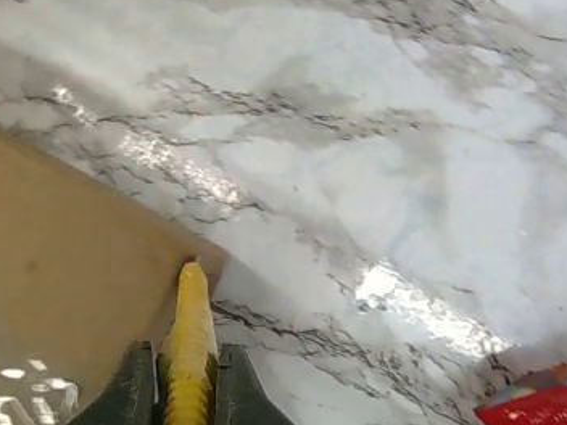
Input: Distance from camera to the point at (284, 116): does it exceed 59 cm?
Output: no
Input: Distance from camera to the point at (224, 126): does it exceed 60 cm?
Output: no
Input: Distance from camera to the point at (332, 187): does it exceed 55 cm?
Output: no
